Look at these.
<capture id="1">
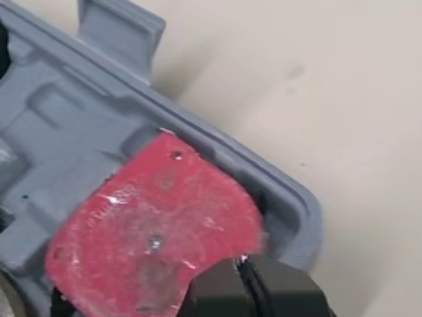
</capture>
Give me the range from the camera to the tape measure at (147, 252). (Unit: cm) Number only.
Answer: 15.6
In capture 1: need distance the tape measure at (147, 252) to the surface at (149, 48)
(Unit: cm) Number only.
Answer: 8.0
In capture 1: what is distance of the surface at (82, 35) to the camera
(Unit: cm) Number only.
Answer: 22.0
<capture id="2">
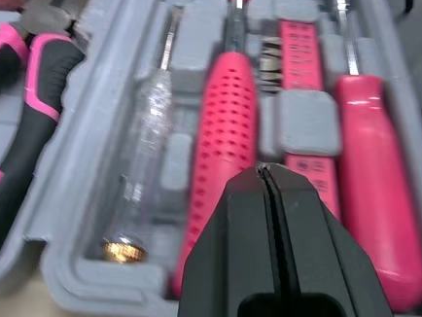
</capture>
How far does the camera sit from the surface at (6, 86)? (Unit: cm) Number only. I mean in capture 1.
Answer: 22.7
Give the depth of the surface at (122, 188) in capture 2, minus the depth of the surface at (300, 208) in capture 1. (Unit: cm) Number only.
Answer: -3.1
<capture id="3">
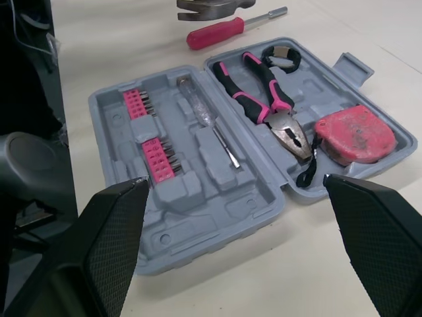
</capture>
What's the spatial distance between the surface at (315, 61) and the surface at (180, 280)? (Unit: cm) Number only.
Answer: 26.7
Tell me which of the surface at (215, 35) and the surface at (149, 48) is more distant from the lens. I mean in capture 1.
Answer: surface at (215, 35)
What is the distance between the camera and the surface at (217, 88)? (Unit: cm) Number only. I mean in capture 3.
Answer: 27.1
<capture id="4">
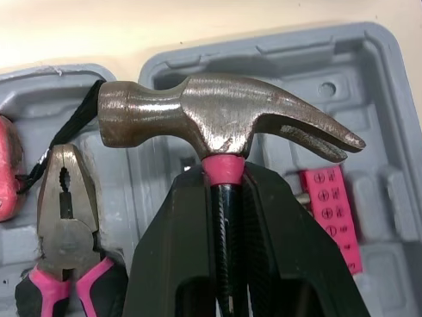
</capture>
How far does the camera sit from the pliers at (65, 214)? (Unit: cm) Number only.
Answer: 14.8
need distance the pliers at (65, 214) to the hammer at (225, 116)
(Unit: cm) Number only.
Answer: 9.6
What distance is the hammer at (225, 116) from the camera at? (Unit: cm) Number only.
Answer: 9.3
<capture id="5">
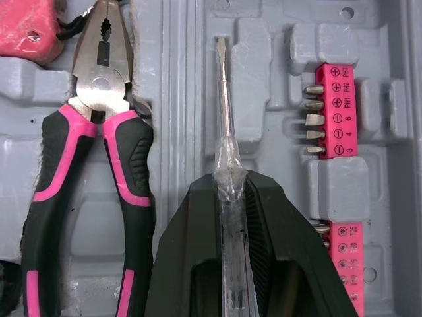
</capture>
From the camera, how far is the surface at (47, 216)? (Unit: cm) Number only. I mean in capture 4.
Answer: 14.8
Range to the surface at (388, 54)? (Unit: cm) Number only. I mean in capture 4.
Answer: 15.2
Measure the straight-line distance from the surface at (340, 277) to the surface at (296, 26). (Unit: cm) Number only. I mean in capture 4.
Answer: 14.9
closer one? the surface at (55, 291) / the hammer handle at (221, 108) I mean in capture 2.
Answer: surface at (55, 291)
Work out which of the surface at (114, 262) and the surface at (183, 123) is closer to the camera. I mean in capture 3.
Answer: surface at (114, 262)
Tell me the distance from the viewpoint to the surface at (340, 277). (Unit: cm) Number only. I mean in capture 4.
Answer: 6.3
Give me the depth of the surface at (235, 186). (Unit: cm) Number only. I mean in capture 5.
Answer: 9.4
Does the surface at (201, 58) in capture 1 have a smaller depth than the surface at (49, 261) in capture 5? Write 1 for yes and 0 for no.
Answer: 0
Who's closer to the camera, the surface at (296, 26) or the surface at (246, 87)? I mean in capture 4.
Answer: surface at (246, 87)
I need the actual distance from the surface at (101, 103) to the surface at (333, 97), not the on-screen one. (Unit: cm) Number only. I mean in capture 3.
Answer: 24.9
